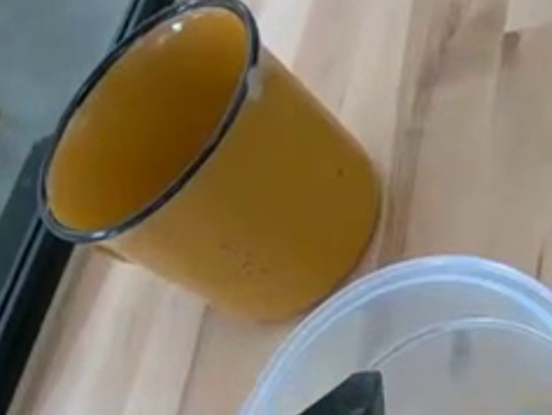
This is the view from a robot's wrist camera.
### Is pixel (x=411, y=92) nearer the camera than pixel (x=264, y=183), or is it the reverse?
Pixel (x=264, y=183).

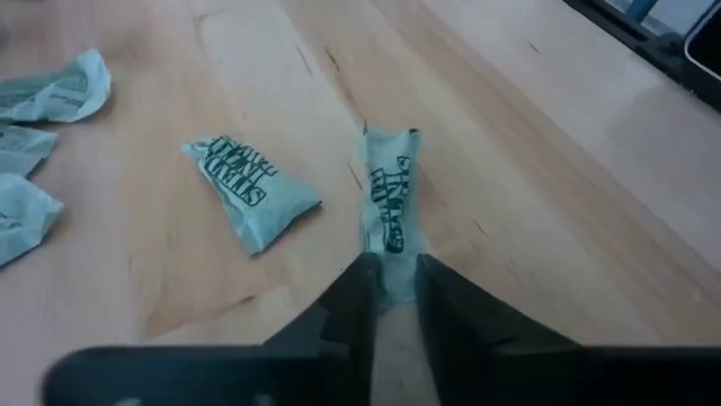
### Is pixel (x=34, y=72) nearer the camera than pixel (x=525, y=249), or is it the reverse?
Pixel (x=525, y=249).

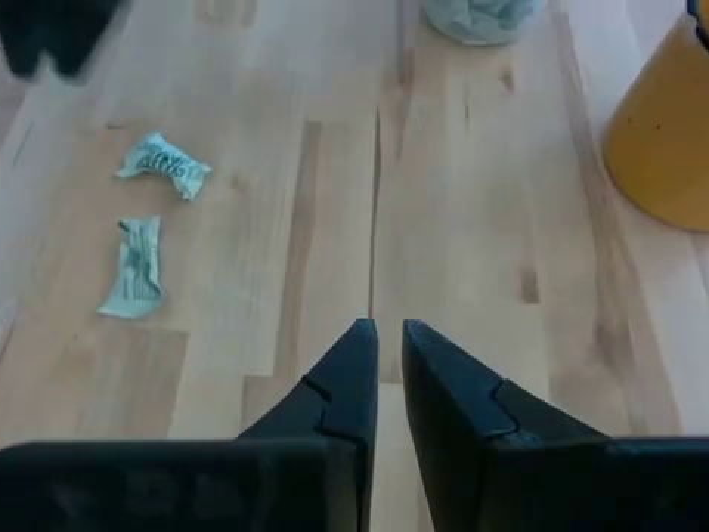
### Is pixel (x=417, y=376) nearer the camera than pixel (x=328, y=70), or is it the reverse?
Pixel (x=417, y=376).

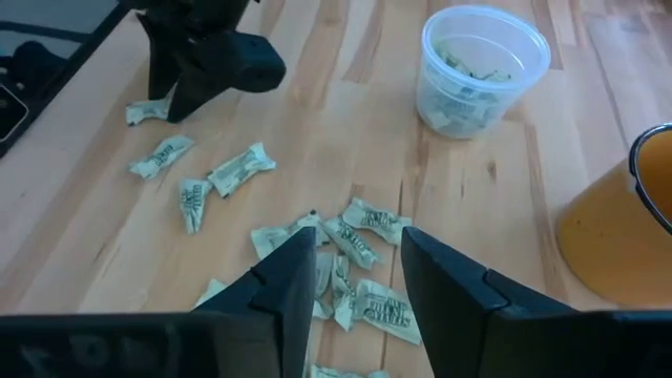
### Is pixel (x=240, y=358) nearer the camera than pixel (x=294, y=96), or is it the reverse?
Pixel (x=240, y=358).

